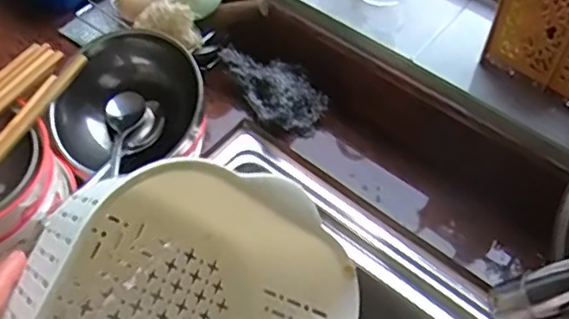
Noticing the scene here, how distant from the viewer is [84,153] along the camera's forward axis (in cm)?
53.4

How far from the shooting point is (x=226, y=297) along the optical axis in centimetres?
48.4

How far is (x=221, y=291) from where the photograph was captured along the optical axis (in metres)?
0.478

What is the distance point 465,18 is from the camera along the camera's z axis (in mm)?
591

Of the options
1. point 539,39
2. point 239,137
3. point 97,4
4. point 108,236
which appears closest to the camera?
point 108,236

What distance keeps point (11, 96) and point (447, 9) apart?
1.393ft

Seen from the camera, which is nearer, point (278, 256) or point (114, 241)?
point (114, 241)

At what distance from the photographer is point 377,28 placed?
65.8 centimetres

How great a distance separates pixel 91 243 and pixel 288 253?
0.157 metres

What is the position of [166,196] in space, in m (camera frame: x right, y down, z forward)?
(-0.082, 0.026, 0.429)

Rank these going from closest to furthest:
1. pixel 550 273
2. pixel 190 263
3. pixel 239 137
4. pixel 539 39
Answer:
pixel 550 273 < pixel 190 263 < pixel 539 39 < pixel 239 137

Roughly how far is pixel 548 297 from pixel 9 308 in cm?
28.0

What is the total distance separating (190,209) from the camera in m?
0.440

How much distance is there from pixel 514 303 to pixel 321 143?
1.950 feet

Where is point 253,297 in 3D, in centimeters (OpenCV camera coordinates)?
(-2.5, 11.1, 49.3)

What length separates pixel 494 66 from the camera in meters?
0.566

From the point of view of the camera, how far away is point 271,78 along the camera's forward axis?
0.614 meters

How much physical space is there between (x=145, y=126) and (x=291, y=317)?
23.2cm

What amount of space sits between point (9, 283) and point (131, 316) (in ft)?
0.330

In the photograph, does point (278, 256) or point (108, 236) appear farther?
point (278, 256)

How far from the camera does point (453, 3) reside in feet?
2.061

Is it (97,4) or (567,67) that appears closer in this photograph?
(567,67)

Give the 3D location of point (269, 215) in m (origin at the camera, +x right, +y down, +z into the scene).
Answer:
(-0.012, 0.043, 0.469)
